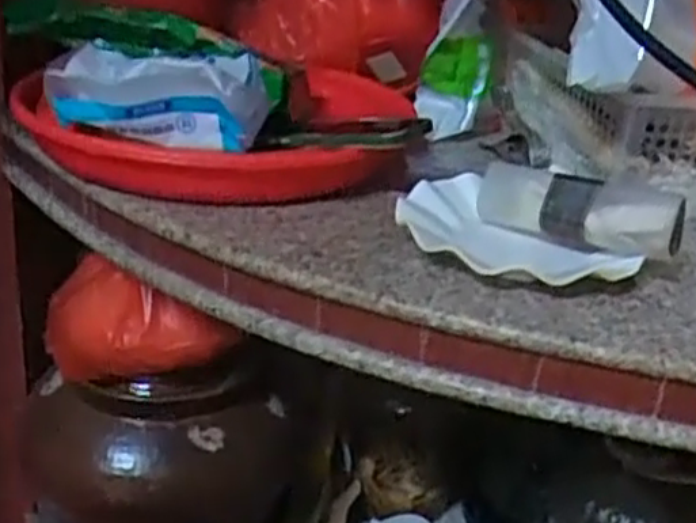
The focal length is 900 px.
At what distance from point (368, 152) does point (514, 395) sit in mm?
225

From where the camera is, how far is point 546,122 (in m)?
0.850

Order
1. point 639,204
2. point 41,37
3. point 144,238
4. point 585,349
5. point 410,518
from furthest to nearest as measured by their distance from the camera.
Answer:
1. point 410,518
2. point 41,37
3. point 144,238
4. point 639,204
5. point 585,349

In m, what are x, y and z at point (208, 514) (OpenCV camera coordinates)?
(-0.152, 0.274, 0.971)

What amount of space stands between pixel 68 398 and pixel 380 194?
1.184 ft

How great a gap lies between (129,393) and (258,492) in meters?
0.208

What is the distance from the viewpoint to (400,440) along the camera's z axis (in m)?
1.109

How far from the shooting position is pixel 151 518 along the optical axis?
93.5cm

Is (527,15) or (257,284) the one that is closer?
(257,284)

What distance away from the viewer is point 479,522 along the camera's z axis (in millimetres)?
1145

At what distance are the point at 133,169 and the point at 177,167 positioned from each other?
3.8 cm

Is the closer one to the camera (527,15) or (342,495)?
(527,15)

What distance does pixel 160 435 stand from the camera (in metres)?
0.881

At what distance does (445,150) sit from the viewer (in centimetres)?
90.5

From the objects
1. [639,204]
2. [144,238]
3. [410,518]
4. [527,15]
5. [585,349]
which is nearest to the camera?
[585,349]

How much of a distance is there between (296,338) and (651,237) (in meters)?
0.256

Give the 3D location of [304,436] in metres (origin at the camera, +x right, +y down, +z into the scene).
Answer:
(-0.049, 0.196, 1.003)

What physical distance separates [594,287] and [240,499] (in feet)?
1.720

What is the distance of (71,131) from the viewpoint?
2.198 ft

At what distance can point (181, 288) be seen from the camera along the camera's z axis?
67.8 cm

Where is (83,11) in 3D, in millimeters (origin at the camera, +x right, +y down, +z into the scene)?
(-222, -209, 749)

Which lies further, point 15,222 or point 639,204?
point 15,222

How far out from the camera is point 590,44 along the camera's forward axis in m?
0.661
